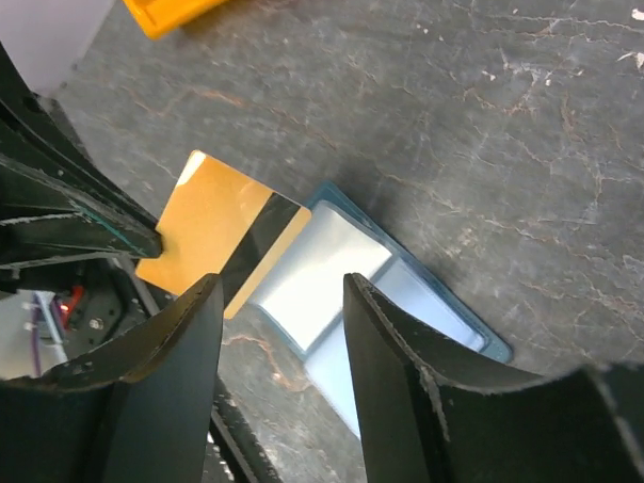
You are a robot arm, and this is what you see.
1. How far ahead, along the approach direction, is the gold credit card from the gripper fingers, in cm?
4.3 cm
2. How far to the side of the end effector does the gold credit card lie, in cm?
2.2 cm left
